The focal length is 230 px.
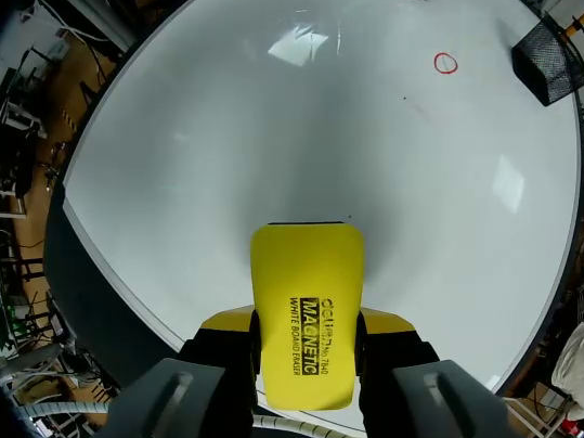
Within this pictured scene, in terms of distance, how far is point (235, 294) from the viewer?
15.4cm

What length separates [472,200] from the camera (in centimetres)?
13.7

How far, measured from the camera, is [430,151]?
5.57 inches

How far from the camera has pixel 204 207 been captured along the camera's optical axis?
0.516 feet

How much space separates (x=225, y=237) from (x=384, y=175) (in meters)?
0.118

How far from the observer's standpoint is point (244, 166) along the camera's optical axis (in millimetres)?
155

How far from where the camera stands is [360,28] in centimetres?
14.8

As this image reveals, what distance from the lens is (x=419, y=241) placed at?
0.142 m

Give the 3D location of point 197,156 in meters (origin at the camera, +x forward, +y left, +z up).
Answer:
(0.159, 0.072, 0.046)

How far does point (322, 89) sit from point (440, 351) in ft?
0.762

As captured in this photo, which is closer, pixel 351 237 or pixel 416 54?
pixel 351 237

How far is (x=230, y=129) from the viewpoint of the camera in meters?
0.157

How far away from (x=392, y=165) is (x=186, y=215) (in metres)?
0.153

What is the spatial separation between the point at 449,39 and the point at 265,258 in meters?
0.269

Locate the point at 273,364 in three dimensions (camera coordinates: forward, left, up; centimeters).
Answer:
(8.9, 0.9, -6.7)

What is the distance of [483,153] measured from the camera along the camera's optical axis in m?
0.136

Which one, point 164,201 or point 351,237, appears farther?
point 164,201

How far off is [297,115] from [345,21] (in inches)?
4.68

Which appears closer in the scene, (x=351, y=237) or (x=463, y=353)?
(x=351, y=237)

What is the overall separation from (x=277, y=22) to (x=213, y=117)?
11.6 cm

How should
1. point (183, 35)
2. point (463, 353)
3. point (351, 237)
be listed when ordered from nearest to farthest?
point (351, 237) → point (463, 353) → point (183, 35)

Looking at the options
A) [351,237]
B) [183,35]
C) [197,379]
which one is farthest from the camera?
[183,35]

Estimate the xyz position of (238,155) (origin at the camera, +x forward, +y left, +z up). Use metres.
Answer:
(0.155, 0.038, 0.045)
